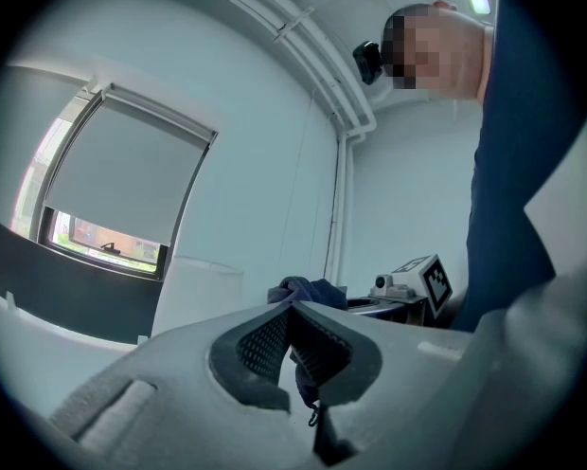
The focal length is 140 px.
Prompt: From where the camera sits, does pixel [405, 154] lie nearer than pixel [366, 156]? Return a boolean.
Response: True

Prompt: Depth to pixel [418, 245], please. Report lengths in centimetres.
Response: Around 98.3 cm.

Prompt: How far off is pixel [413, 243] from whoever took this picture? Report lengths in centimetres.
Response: Approximately 101.6 cm.

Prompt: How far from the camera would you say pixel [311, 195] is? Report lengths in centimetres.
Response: 105.8 cm.

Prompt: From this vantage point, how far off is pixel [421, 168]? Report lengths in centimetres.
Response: Pixel [421, 168] sits about 106.3 cm away.

